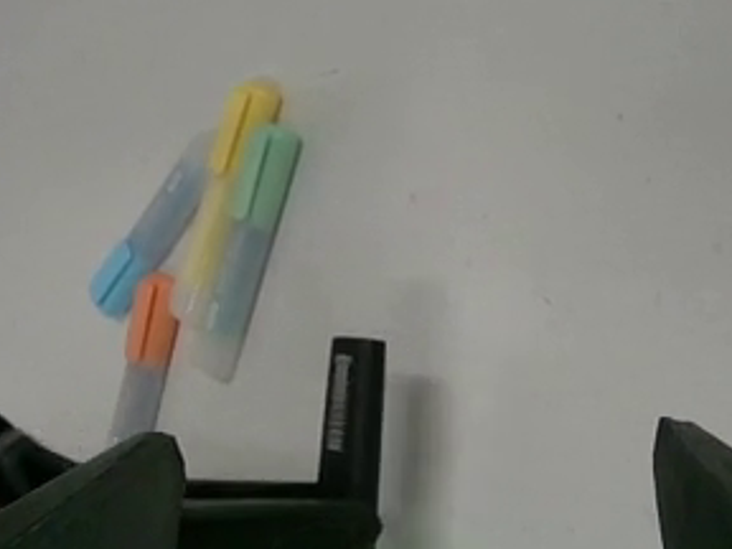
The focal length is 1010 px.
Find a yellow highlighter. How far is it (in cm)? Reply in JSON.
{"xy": [257, 100], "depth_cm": 45.1}
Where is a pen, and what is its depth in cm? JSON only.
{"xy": [263, 176], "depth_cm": 44.2}
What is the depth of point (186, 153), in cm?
48.7
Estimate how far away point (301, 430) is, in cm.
42.9
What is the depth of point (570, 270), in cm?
34.4
